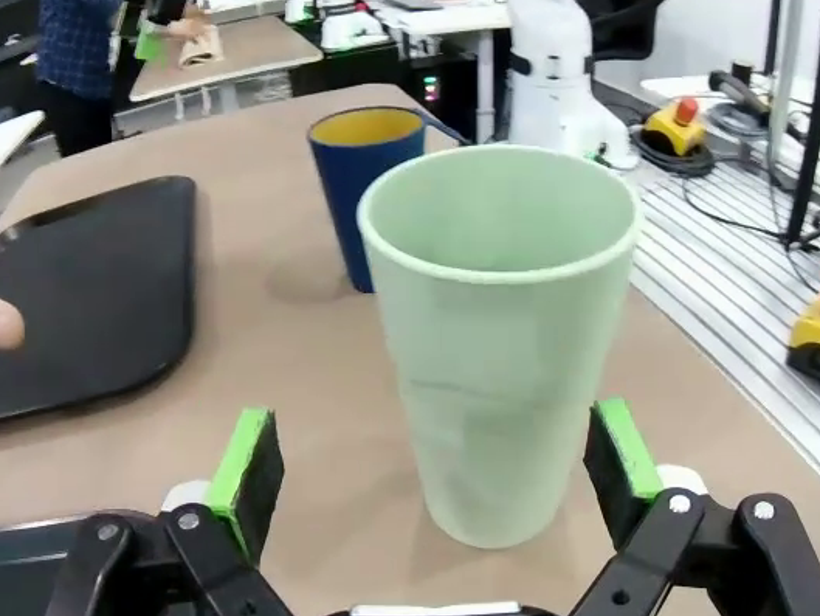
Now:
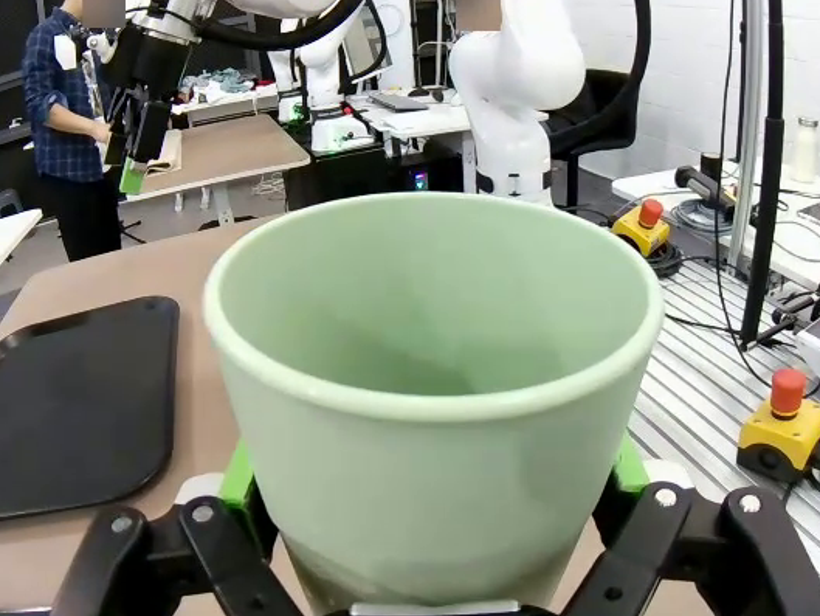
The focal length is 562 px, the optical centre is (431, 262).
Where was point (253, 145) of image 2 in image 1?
[260, 43]
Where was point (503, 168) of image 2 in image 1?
[541, 49]
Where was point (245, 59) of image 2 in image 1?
out of view
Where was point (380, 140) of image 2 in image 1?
[393, 38]
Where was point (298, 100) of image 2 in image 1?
[307, 0]
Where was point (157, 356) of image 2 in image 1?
[174, 235]
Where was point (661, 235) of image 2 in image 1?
[696, 133]
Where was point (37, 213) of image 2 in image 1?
[39, 115]
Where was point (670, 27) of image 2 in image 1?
out of view
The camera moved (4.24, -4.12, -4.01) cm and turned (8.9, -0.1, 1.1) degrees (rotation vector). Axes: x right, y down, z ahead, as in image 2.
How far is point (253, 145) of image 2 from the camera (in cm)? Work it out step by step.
Same point in image 1: (260, 43)
Lens distortion: too large to triangulate
Depth ≈ 202.8 cm
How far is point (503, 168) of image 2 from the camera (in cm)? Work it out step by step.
Same point in image 1: (541, 49)
Lens distortion: too large to triangulate
Depth ≈ 79.5 cm
